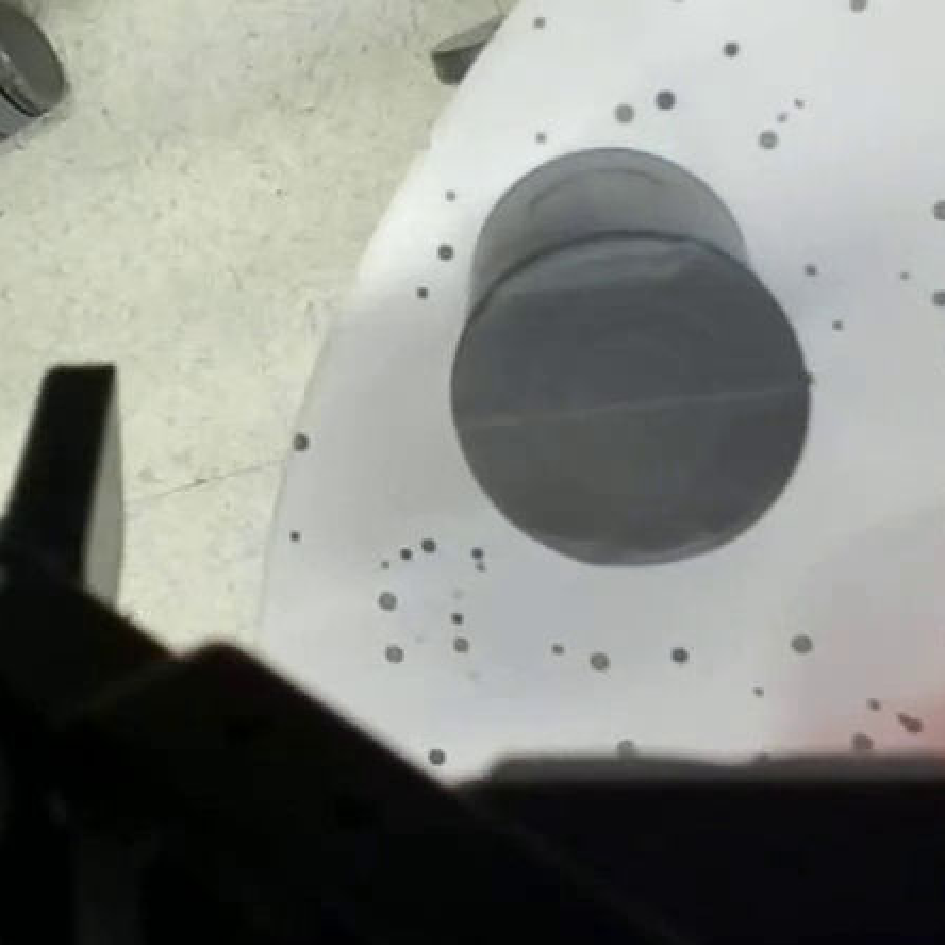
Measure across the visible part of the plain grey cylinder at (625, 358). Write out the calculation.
Physical size ≈ 4.1 cm
Edge pixels: (459, 441), (764, 289)
Apparent size = √((764 − 459)² + (441 − 289)²) = 341 px
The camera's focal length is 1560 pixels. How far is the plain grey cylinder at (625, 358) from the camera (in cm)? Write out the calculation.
Depth = focal length × physical size / apparent size = 1560 × 4.1 / 341 = 18.8 cm
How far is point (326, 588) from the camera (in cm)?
26.9
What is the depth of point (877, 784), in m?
0.10
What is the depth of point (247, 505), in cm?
87.7
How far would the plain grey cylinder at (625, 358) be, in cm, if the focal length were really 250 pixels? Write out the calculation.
Depth = focal length × physical size / apparent size = 250 × 4.1 / 341 = 3.0 cm
